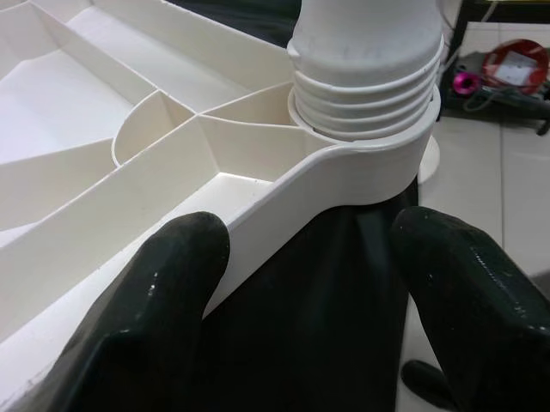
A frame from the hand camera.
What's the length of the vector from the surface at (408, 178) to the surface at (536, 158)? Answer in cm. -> About 104.4 centimeters
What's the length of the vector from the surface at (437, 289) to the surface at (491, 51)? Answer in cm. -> About 111.1 centimeters
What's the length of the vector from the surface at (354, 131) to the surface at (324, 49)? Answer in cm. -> About 3.0 centimeters
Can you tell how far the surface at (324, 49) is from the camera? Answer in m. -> About 0.109 meters
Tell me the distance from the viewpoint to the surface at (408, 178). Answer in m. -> About 0.148 meters
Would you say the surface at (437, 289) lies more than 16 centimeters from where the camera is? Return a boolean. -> False
